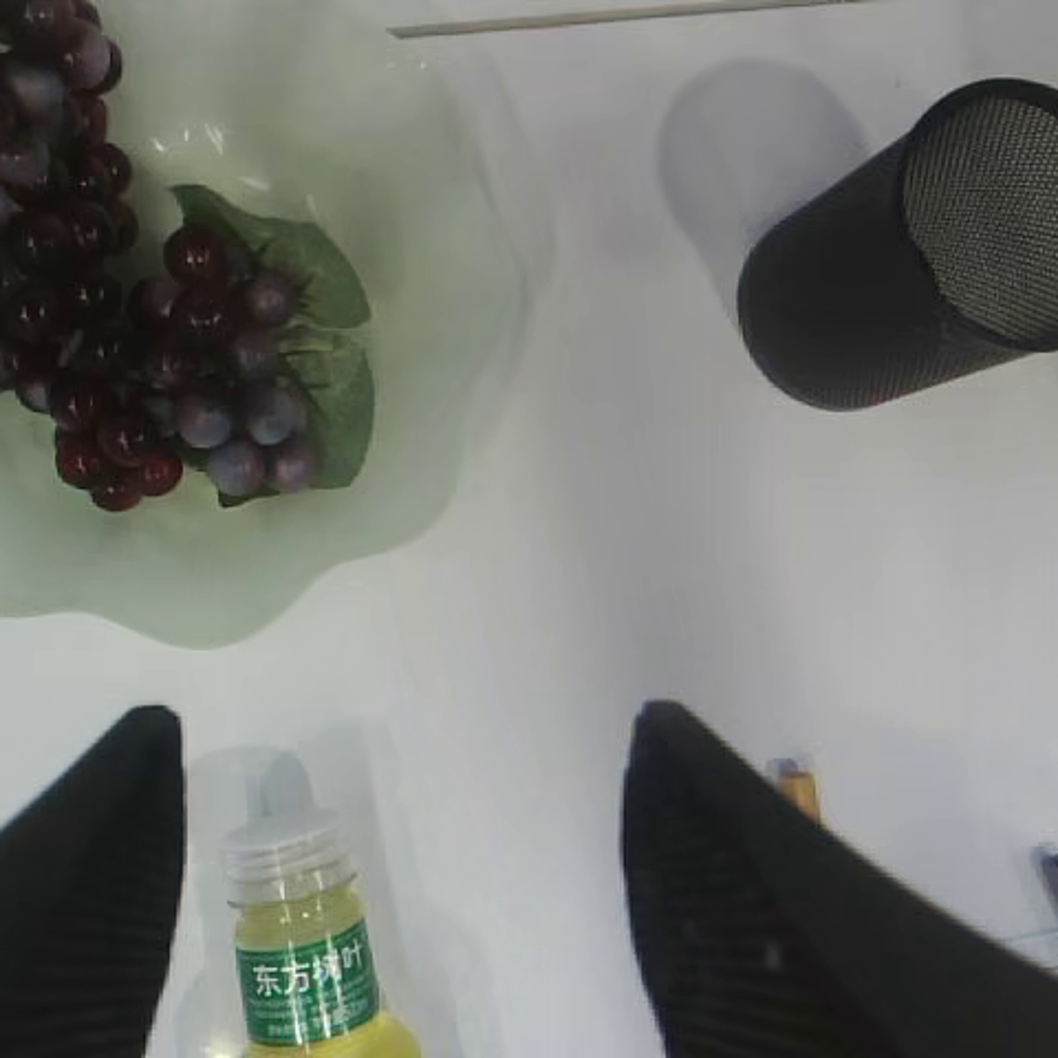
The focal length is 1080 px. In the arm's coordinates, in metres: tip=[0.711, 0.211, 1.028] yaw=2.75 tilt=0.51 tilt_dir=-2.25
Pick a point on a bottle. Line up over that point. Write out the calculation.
Bottle: at (309, 986)
Going straight down, the gripper lands at: (274, 672)
Offset right in the picture ≈ 0.010 m
Offset up in the picture ≈ -0.087 m
Picture right, in the arm's axes = (cos(yaw), sin(yaw)) = (cos(2.75), sin(2.75)) = (-0.924, 0.382)
Picture up, in the arm's axes = (-sin(yaw), cos(yaw)) = (-0.382, -0.924)
Move = offset right × picture right + offset up × picture up = 0.010 × (-0.924, 0.382) + (-0.087) × (-0.382, -0.924) = (0.024, 0.084) m
New position = tip + move = (0.711, 0.211) + (0.024, 0.084) = (0.735, 0.295) m
Length of the move = √(0.024² + 0.084²) = 0.087 m
Already lined up (within 0.02 m)? 0.087 ≥ 0.02, so no
